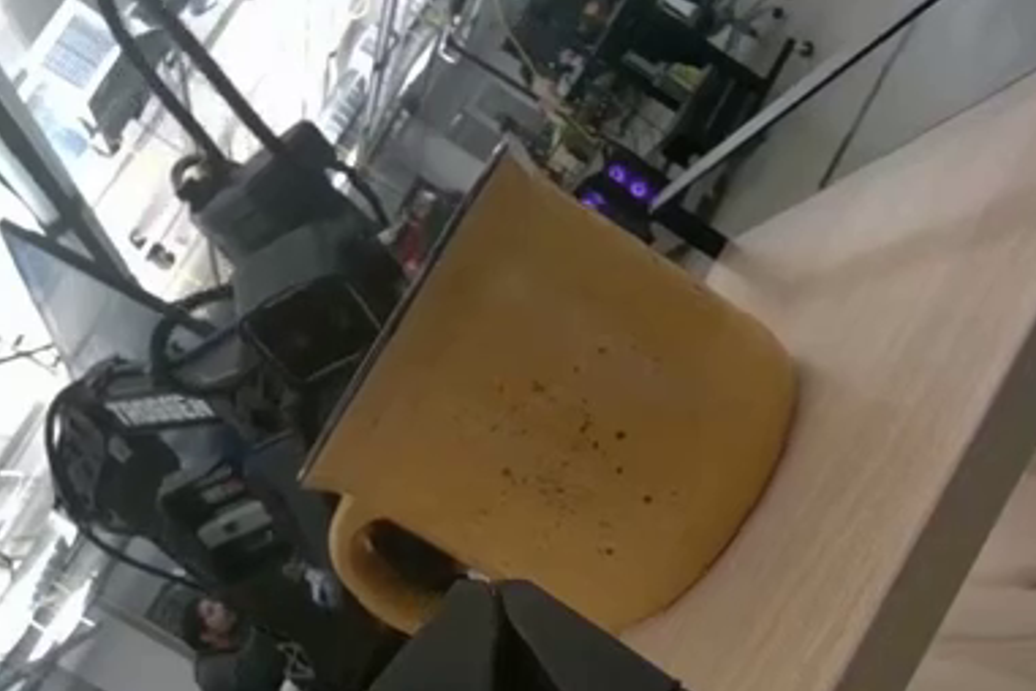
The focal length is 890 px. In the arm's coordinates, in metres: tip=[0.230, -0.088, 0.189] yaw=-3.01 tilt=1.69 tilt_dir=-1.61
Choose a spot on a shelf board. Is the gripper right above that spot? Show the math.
Shelf board: pixel (947, 374)
Going straight down, the gripper lands: below the image
Error right in the image ≈ 0.091 m
Error up in the image ≈ 0.114 m
Image right, in the arm's axes = (cos(yaw), sin(yaw)) = (cos(-3.01), sin(-3.01)) = (-0.991, -0.131)
Image up, in the arm's axes = (-sin(yaw), cos(yaw)) = (0.131, -0.991)
Move = error right * image right + error up * image up = 0.091 * (-0.991, -0.131) + 0.114 * (0.131, -0.991) = (-0.075, -0.125) m
New position = tip + move = (0.230, -0.088) + (-0.075, -0.125) = (0.155, -0.213) m
Length of the move = sqrt((-0.075)^2 + (-0.125)^2) = 0.146 m
Lined up (within 0.02 m)? 0.146 >= 0.02, so no
